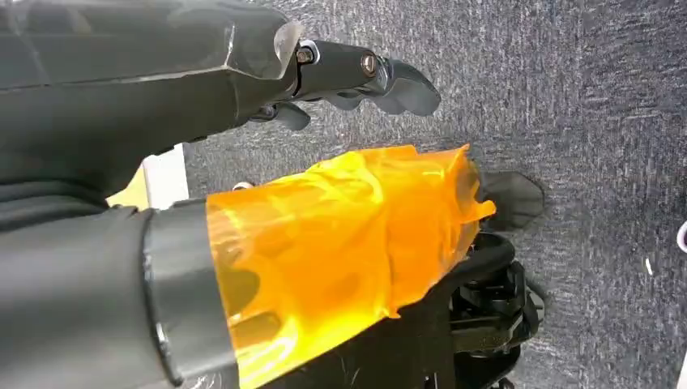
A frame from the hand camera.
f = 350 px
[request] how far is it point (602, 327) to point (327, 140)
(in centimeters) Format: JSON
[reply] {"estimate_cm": 60.3}
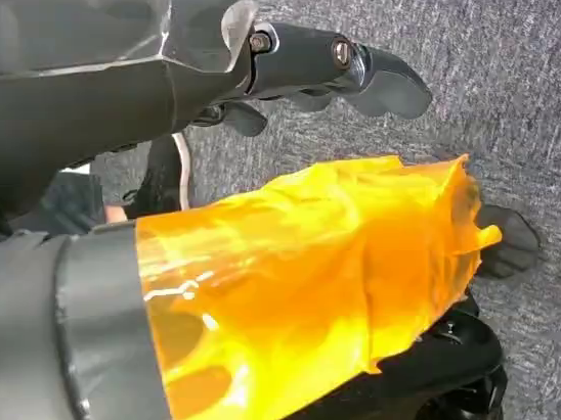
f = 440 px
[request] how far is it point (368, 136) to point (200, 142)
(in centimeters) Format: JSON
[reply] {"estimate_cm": 36.7}
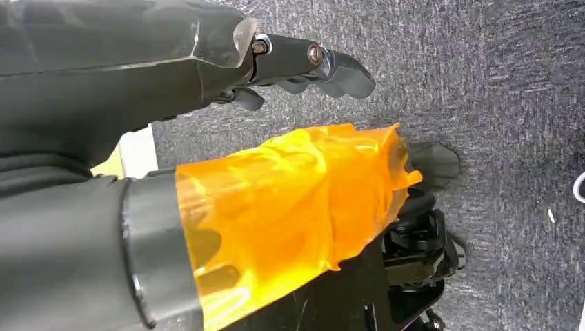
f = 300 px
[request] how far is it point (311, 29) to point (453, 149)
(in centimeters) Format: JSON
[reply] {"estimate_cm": 40.6}
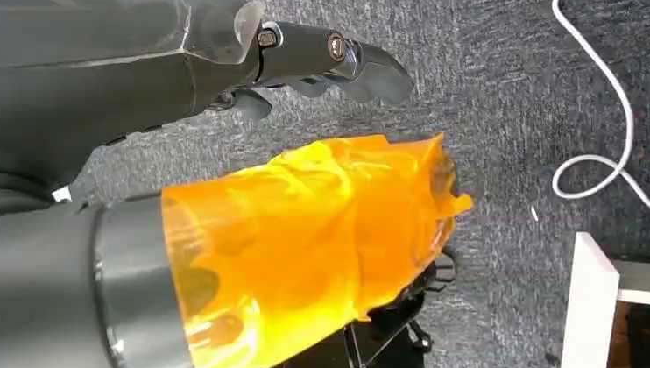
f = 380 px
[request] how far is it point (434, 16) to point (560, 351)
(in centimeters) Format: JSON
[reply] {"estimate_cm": 60.2}
